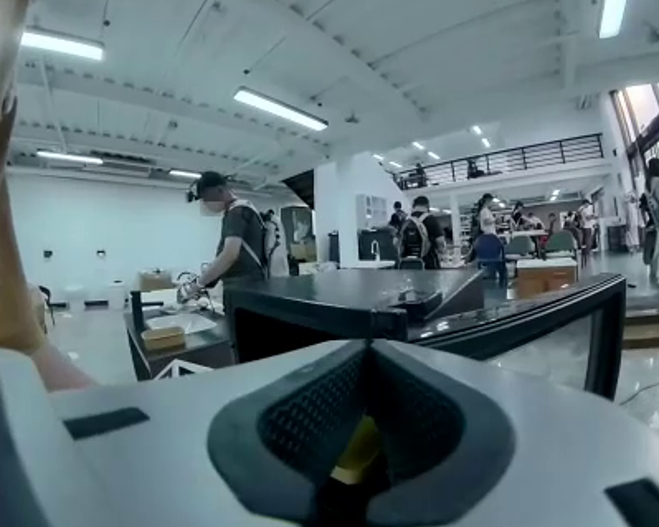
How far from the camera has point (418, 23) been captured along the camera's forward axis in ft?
4.560

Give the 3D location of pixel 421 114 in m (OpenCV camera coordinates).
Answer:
(1.214, -2.000, 2.830)

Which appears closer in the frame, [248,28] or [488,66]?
[248,28]

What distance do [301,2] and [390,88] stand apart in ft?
4.522

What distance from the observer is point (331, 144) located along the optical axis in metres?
4.056

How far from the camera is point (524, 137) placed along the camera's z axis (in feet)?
10.774

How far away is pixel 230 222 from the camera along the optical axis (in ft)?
4.993

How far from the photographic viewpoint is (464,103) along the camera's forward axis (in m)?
2.454

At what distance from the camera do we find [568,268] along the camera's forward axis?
5.904ft

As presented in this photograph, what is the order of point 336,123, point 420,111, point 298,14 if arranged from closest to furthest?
point 298,14 < point 420,111 < point 336,123

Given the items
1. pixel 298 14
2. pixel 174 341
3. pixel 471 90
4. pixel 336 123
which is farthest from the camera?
pixel 336 123

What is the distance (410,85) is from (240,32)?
6.079 feet

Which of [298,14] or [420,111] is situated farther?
[420,111]

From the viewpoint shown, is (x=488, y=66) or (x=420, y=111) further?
(x=420, y=111)

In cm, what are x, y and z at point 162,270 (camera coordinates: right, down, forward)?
(-354.9, 24.0, 505.1)

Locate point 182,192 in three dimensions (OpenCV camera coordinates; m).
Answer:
(-3.166, -1.387, 4.940)

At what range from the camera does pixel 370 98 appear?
2611 millimetres

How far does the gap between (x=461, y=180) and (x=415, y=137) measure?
1.755 metres

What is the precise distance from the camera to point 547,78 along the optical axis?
5.456ft

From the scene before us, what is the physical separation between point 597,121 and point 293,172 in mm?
5777

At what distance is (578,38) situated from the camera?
0.907m

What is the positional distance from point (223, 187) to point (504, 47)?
2.774 m

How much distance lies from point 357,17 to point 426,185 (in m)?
3.779
